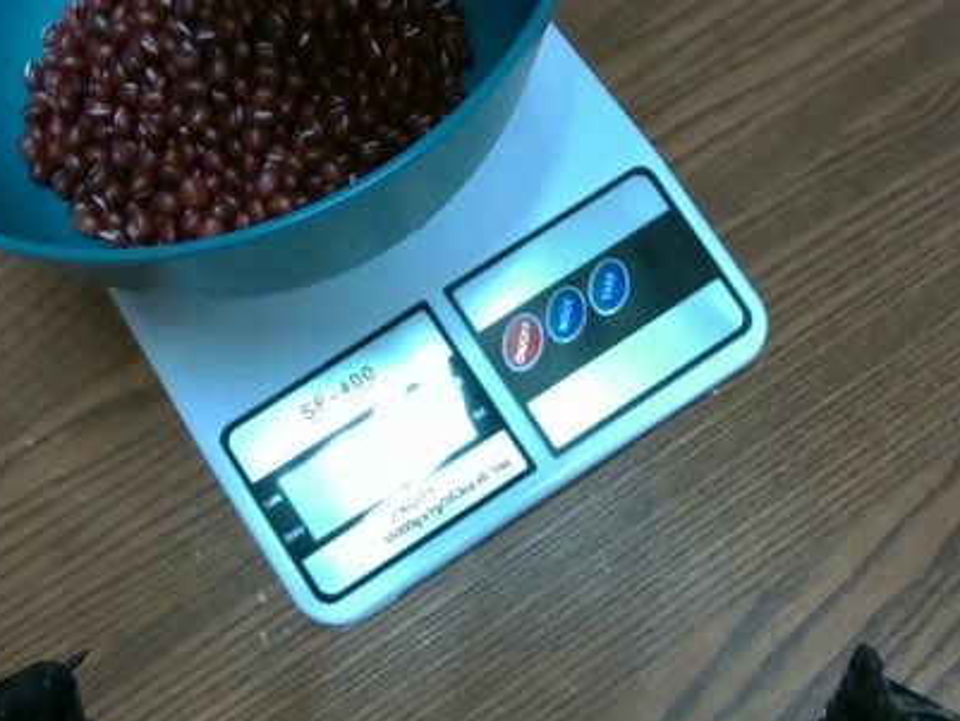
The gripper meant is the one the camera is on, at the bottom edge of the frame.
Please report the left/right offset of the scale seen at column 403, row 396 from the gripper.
0.017 meters to the left
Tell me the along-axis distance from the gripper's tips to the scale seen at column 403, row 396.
0.124 meters
